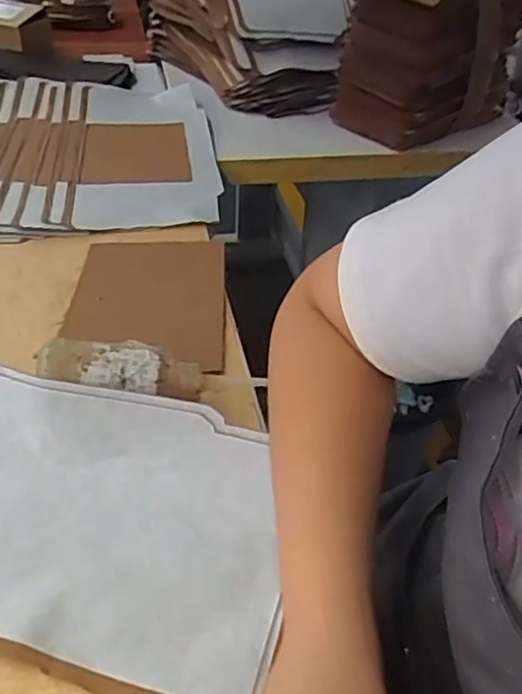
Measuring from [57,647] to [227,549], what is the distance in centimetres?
10.7

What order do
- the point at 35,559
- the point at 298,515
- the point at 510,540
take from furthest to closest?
1. the point at 35,559
2. the point at 298,515
3. the point at 510,540

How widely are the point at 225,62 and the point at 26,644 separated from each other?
0.867 m

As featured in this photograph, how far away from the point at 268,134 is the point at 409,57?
0.221 meters

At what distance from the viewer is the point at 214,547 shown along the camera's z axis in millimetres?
382

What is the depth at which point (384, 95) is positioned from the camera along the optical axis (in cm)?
85.0

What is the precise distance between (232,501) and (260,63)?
28.16 inches

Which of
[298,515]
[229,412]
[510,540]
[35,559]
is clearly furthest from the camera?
[229,412]

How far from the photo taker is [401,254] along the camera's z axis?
0.302m

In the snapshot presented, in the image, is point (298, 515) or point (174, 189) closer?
point (298, 515)

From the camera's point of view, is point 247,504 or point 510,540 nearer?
point 510,540

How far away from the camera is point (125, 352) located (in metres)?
0.452

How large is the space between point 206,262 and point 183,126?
0.378 metres

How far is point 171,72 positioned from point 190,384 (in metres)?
0.869

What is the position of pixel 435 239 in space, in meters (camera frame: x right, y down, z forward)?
(0.077, -0.047, 0.285)

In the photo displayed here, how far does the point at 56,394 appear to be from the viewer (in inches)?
16.96

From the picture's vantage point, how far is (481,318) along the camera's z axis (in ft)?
0.891

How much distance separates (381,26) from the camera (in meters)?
0.822

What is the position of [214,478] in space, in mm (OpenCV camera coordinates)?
(-31, 86, 418)

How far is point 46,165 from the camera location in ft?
2.678

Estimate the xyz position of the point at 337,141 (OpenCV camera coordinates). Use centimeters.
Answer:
(10.8, -29.3, 92.8)

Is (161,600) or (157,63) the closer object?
(161,600)

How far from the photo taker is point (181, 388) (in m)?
0.459
